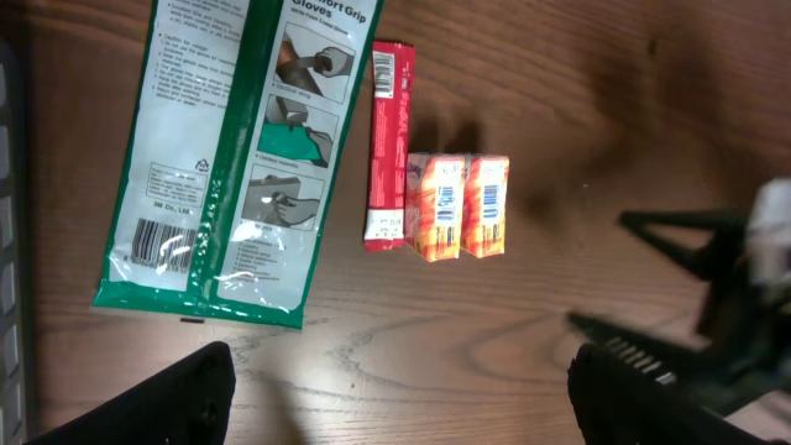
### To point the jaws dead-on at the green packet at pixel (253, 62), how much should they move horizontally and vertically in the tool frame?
left by 0.094 m; up by 0.052 m

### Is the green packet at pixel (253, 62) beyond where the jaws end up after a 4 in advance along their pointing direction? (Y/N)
Y

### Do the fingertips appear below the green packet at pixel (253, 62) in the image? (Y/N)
Y

